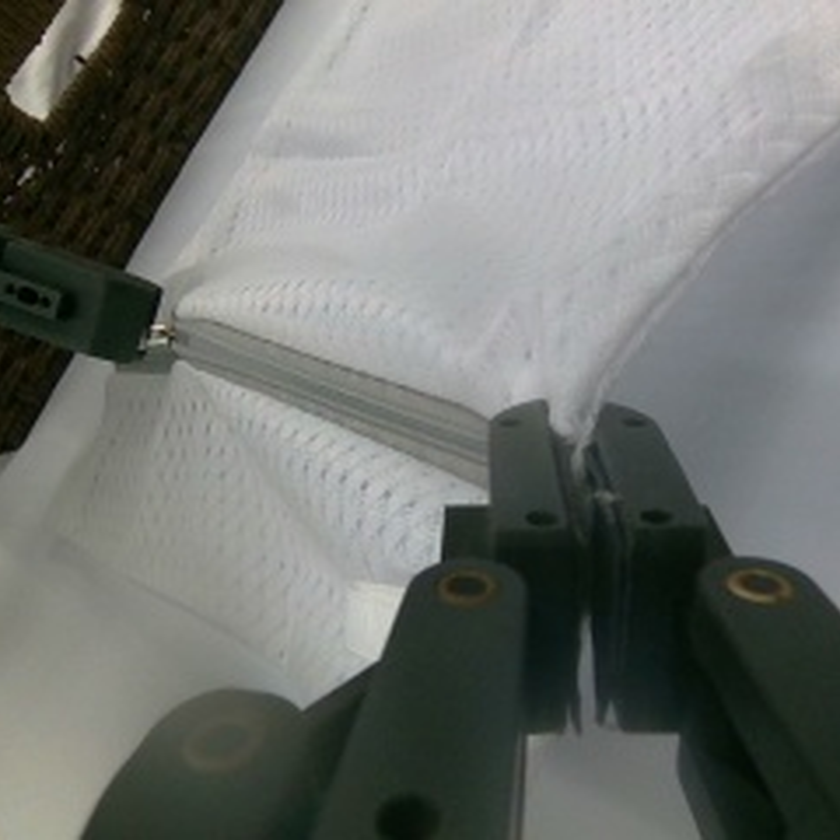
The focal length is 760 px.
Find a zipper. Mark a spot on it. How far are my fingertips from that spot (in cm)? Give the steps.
Where the fingertips would meet: at (558, 478), depth ≈ 11.2 cm
Zipper: at (320, 386), depth ≈ 20.2 cm
Ahead = object depth - fingertip depth = 20.2 - 11.2 = 9.0 cm
Right of the fingertips ≈ -5.6 cm
Down from the fingertips ≈ -1.8 cm
Distance = √(ahead² + right² + down²) = √(9.0² + (-5.6)² + (-1.8)²) = 10.8 cm
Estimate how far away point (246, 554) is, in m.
0.218
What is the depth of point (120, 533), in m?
0.270
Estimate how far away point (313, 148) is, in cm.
32.1
